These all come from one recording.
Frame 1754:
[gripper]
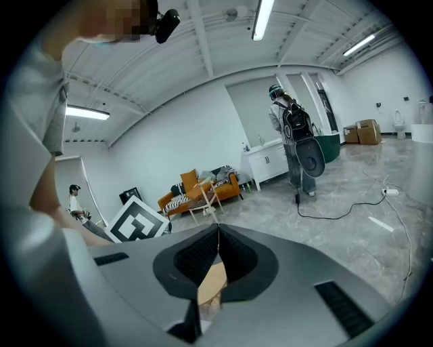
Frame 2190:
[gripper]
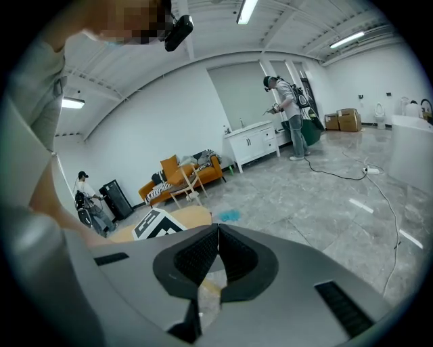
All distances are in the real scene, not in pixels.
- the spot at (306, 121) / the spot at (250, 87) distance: 1.53 metres
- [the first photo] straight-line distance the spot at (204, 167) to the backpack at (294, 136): 1.89 metres
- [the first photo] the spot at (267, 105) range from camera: 2.10 metres
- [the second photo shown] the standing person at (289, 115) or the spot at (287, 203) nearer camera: The spot at (287, 203)
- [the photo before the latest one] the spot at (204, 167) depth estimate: 2.39 metres
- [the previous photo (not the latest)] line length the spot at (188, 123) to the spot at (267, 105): 1.99 metres
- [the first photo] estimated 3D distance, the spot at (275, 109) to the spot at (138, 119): 3.15 metres
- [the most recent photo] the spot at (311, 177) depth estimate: 1.02 metres
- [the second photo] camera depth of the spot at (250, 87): 2.01 metres
